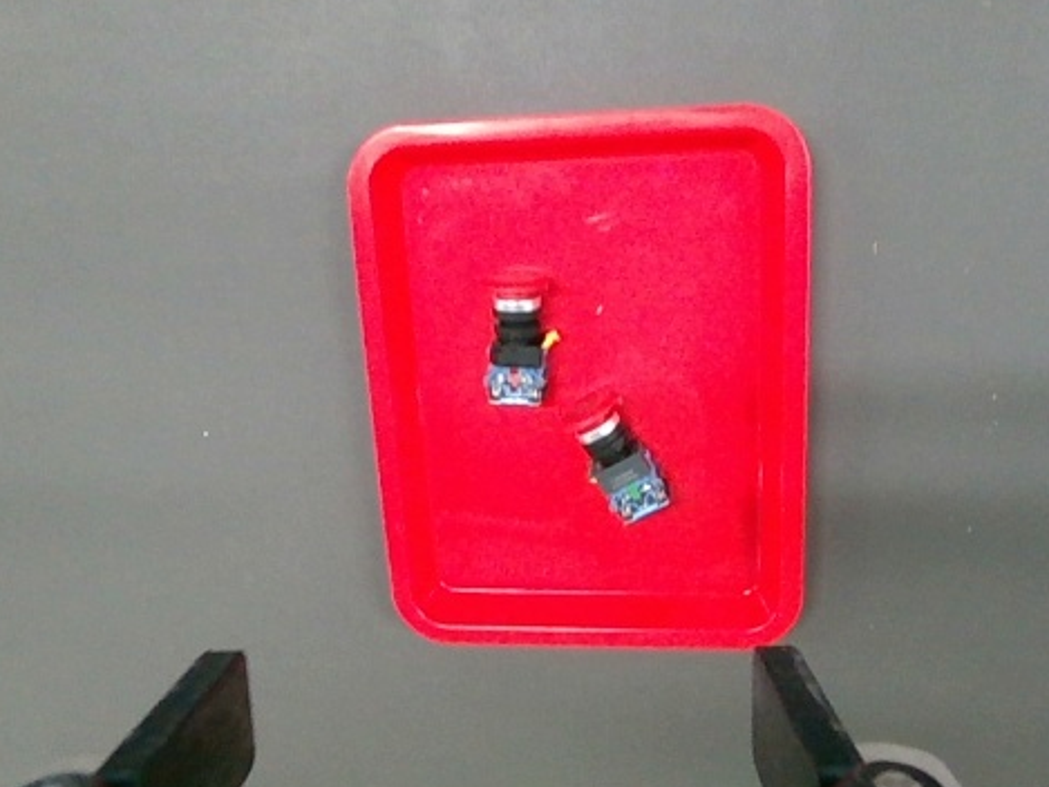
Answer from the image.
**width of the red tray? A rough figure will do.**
10 in.

